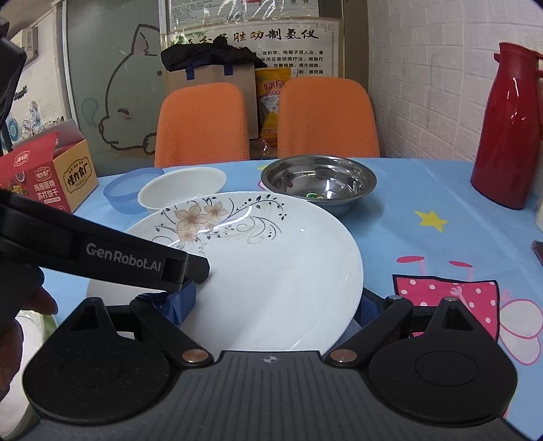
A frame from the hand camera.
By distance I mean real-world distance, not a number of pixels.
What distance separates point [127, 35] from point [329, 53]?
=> 1.174 meters
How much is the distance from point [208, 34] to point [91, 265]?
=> 1.414 meters
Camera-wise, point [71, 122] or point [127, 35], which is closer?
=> point [71, 122]
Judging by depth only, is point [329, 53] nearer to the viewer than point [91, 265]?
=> no
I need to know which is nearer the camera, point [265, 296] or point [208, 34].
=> point [265, 296]
